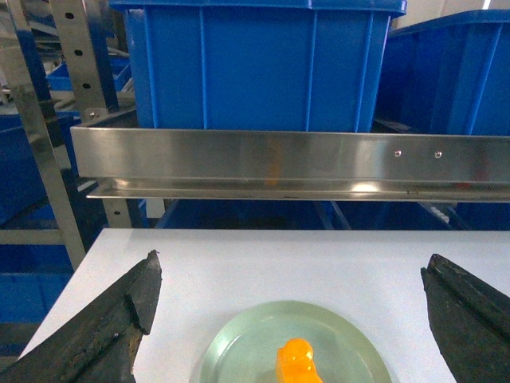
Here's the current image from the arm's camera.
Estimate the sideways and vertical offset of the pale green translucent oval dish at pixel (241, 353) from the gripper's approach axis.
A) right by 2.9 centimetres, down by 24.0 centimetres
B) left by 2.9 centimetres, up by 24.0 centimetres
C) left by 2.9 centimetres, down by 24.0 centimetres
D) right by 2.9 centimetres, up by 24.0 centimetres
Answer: C
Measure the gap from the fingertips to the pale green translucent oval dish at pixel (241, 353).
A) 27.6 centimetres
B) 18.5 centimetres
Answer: A
